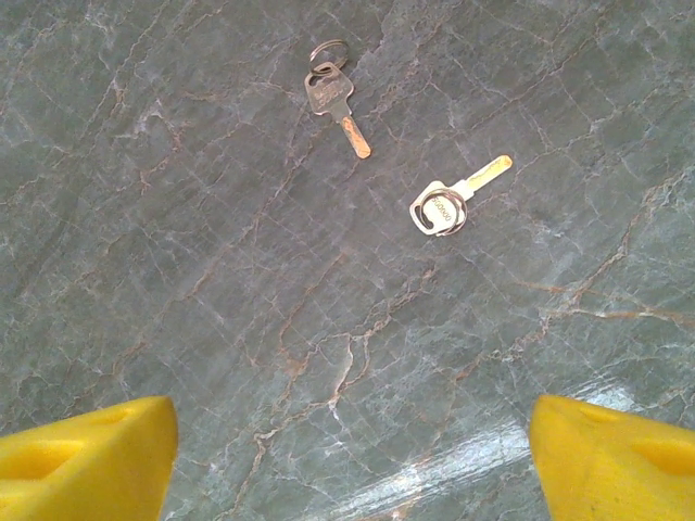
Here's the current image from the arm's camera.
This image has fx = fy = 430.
What's the depth of the point at (166, 60) in this frame (inches)? Answer: 9.4
Estimate the distance between the camera and the point at (146, 268). In inches, please. Answer: 9.7
Let me know the depth of the point at (399, 261). In inches, please. Answer: 8.3
Are the camera and the point at (177, 148) less than 6 inches apart? Answer yes or no. Answer: No.
What is the Euclidean distance between the point at (146, 268) and the point at (399, 261) (inches)? Answer: 5.8
